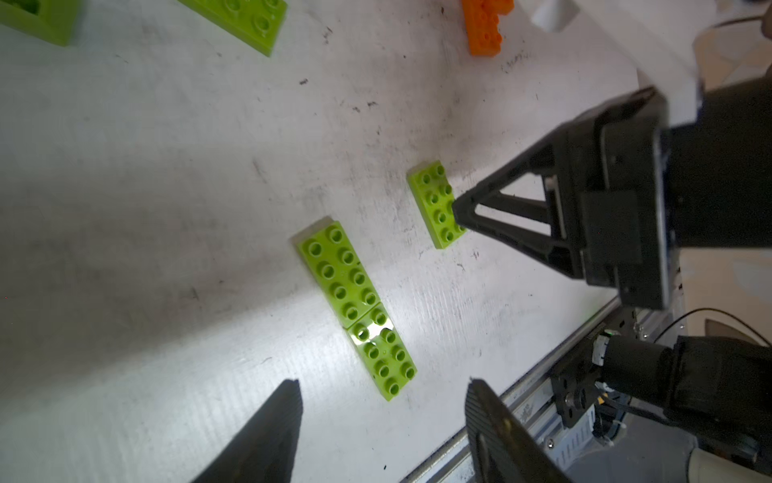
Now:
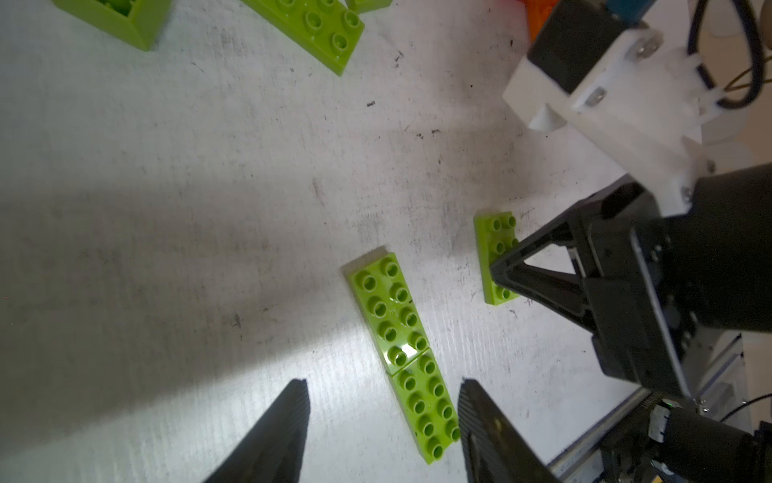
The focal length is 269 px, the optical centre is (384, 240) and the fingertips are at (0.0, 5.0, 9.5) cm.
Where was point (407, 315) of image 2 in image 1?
[355, 275]
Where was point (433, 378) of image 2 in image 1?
[386, 328]
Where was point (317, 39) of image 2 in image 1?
[239, 22]
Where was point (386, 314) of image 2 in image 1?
[335, 275]
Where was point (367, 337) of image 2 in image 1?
[321, 299]
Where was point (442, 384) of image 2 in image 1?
[394, 333]
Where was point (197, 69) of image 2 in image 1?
[121, 60]
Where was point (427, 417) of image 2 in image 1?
[382, 361]
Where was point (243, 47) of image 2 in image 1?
[165, 35]
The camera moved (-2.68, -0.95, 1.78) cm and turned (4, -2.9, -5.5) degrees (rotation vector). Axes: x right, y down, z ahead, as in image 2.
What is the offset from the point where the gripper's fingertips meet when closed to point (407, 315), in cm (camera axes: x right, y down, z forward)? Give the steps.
Match in image 1: (355, 275)
Lens distortion: small
Corrected for the turn = (355, 275) rotated by (-4, 2.9, 5.5) degrees = (364, 292)
Parallax in x = 364 - 407 = -43 px
Pixels from centre = 364 - 384 = -20 px
Depth = (focal length · move right - pixels from centre · move ahead) / parallax = (269 · (-2.68) - (-20) · 1.78) / (-43) = (-720.92 - (-35.6)) / (-43) = -685.32 / (-43) = 15.9 cm
Right of the camera ≈ 1.4 cm
Down from the camera ≈ 4.1 cm
Offset = (right, down, depth) - fingertips = (1.4, 4.1, 15.9) - (0.0, 5.0, 9.5) = (1.4, -0.9, 6.4) cm
Is that point where the fingertips would close? no
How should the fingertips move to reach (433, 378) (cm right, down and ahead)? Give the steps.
Match in image 1: (386, 328)
Lens distortion: small
Corrected for the turn = (386, 328) rotated by (-4, 2.9, 5.5) degrees = (390, 350)
Parallax in x = 390 - 433 = -43 px
Pixels from centre = 390 - 384 = 6 px
Depth = (focal length · move right - pixels from centre · move ahead) / parallax = (269 · (-2.68) - 6 · 1.78) / (-43) = (-720.92 - 10.68) / (-43) = -731.6 / (-43) = 17.0 cm
Right of the camera ≈ 3.1 cm
Down from the camera ≈ 8.2 cm
Offset = (right, down, depth) - fingertips = (3.1, 8.2, 17.0) - (0.0, 5.0, 9.5) = (3.1, 3.2, 7.5) cm
Is that point where the fingertips would close? no
